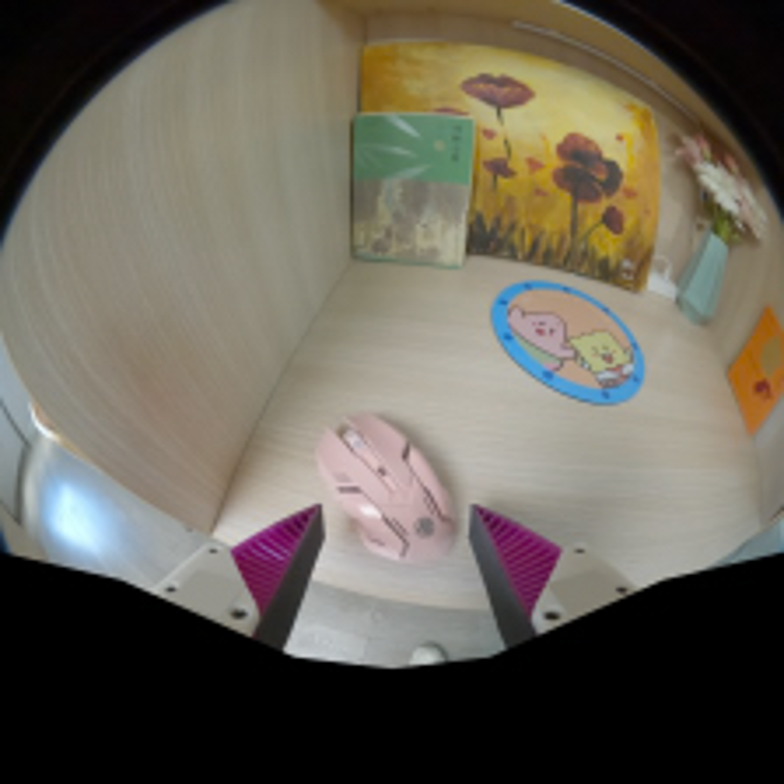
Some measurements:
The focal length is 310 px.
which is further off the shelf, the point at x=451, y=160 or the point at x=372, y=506 the point at x=451, y=160
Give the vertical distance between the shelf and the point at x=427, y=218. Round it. 7 cm
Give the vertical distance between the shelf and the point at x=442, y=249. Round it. 3 cm
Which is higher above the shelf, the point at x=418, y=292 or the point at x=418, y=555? the point at x=418, y=555
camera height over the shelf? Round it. 22 cm
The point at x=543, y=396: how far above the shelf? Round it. 0 cm
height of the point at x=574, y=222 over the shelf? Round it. 9 cm
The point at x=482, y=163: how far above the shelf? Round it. 15 cm
